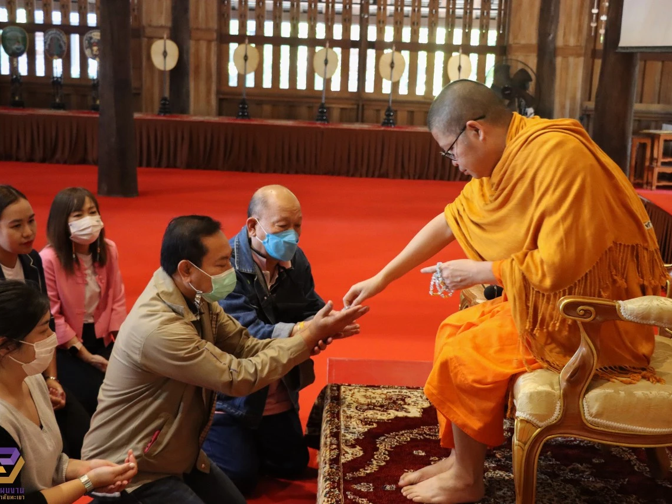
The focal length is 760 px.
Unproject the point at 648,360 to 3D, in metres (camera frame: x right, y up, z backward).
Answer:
(0.81, -0.28, -1.96)

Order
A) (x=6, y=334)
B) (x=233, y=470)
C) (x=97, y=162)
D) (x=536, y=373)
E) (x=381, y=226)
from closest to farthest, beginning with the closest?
(x=6, y=334)
(x=536, y=373)
(x=233, y=470)
(x=381, y=226)
(x=97, y=162)

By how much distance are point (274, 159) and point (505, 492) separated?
7734 millimetres

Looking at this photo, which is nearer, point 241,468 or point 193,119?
point 241,468

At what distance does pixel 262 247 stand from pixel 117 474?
0.93 meters

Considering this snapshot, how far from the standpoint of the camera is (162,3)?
10708 millimetres

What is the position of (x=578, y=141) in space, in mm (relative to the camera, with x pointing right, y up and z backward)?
(612, 278, -1908)

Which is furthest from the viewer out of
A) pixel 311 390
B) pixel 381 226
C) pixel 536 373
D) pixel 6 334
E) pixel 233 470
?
pixel 381 226

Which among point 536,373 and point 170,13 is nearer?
point 536,373

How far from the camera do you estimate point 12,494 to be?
145 cm

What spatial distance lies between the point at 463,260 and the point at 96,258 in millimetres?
1496

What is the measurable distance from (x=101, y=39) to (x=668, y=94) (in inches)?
298

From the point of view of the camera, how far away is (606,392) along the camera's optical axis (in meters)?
1.82

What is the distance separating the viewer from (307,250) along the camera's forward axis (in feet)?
17.6

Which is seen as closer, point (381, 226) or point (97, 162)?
point (381, 226)

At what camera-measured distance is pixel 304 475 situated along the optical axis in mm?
2485

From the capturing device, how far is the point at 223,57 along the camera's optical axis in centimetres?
1100

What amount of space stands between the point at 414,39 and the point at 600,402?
988 cm

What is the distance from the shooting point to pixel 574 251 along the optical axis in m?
1.83

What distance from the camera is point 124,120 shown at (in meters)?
7.27

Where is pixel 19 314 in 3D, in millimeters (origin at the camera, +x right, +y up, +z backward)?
(-645, -128, -1563)

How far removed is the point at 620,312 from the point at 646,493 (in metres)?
0.75

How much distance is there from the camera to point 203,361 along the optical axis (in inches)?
71.2
